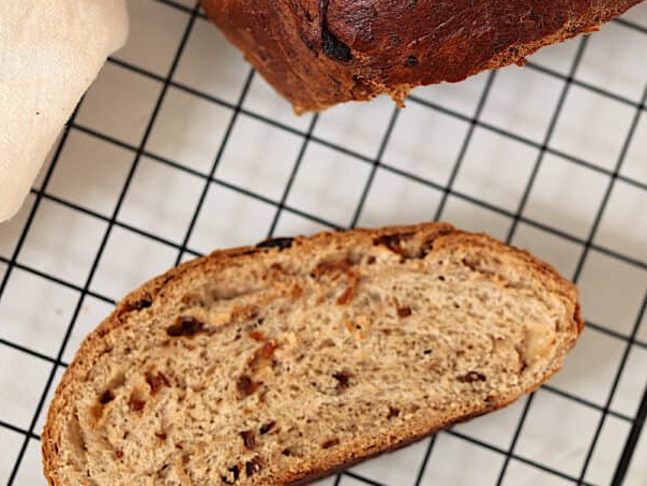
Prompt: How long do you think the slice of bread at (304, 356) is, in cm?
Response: 13.8 centimeters

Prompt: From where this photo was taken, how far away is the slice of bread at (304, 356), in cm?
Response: 35.2 centimeters

